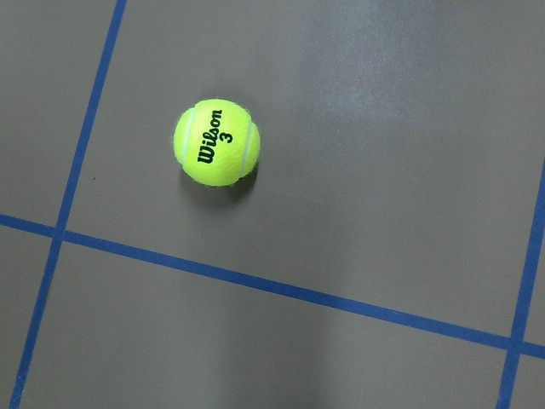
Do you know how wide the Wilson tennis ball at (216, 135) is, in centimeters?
roughly 6.4 centimeters
